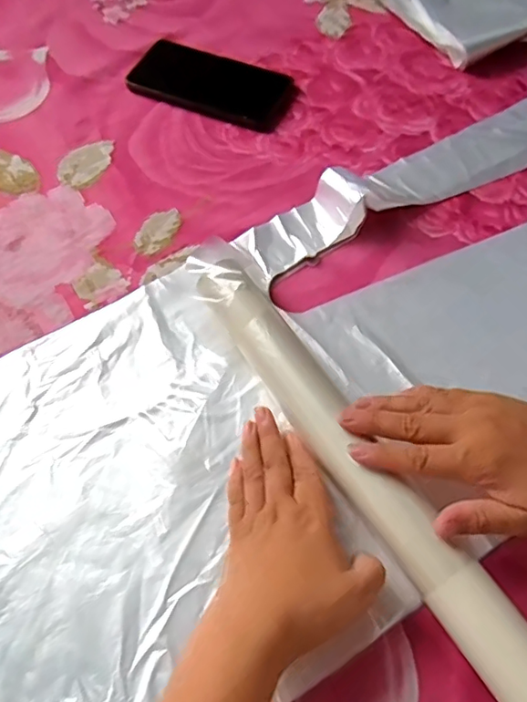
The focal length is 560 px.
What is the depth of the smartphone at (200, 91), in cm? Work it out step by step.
Edge pixels: (137, 62), (288, 108)
Physical span across the view ≈ 16.2 cm
Span in pixels = sqrt((288 - 137)^2 + (108 - 62)^2) = 158 px
Distance from the camera = focal length * physical span / span in pixels = 560 * 16.2 / 158 = 57.4 cm
